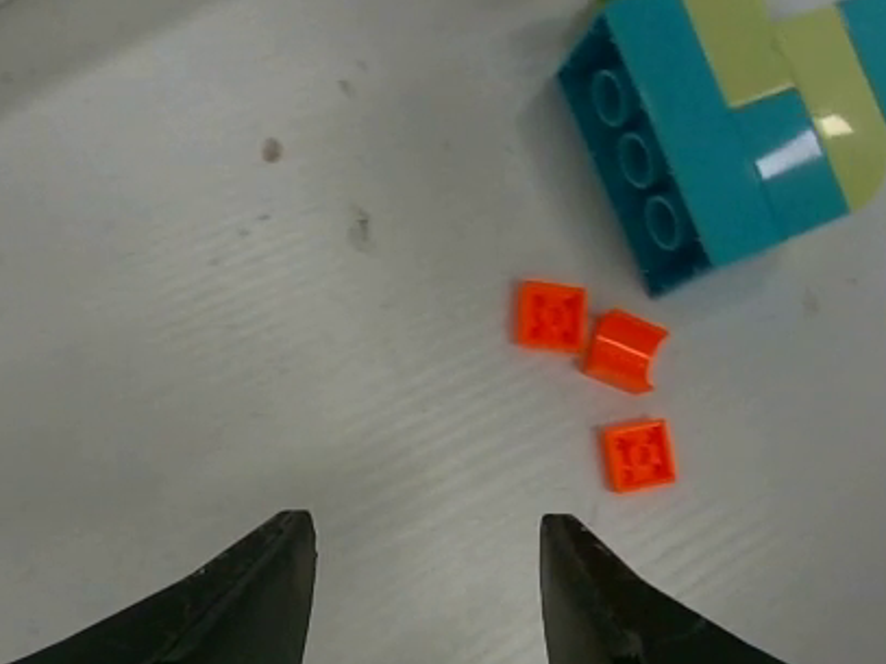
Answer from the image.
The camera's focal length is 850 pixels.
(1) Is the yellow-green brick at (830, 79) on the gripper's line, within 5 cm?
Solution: no
